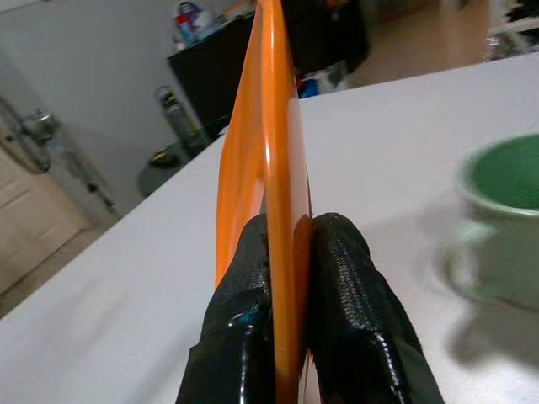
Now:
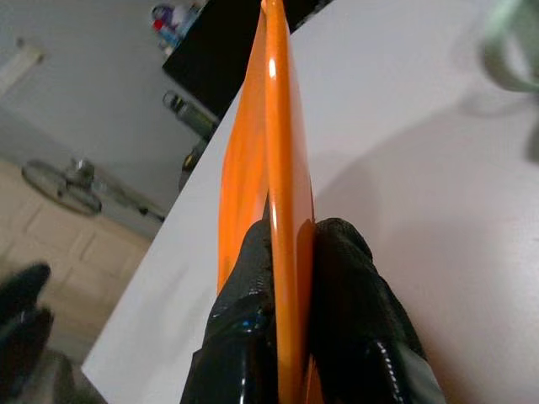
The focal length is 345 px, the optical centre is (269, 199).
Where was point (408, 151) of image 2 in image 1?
hidden
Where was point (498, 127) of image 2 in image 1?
[435, 304]
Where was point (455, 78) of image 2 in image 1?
[417, 235]
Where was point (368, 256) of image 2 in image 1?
on the gripper
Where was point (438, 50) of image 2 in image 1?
[413, 200]
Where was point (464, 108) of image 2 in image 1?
[415, 269]
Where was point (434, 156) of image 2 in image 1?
hidden
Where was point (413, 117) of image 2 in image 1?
[374, 252]
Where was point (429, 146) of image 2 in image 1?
hidden
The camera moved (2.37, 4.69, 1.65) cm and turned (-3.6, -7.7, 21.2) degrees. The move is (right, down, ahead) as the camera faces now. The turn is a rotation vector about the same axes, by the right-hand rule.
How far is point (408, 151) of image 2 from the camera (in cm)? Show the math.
Same point in image 1: hidden, so can't triangulate
Depth by eye: about 24.1 cm
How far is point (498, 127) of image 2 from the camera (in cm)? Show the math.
Same point in image 1: (435, 304)
Lens distortion: small
With the camera's turn undone = (435, 304) rotated by (3.6, 7.7, -21.2) degrees = (519, 209)
Shift in y = 209 - 127 = 82 px
Pixels from centre = 209 - 199 = 10 px
Depth = (focal length * move down - pixels from centre * move ahead) / shift = (345 * 4.69 - 10 * 1.65) / 82 = (1618.05 - 16.5) / 82 = 1601.55 / 82 = 19.5 cm
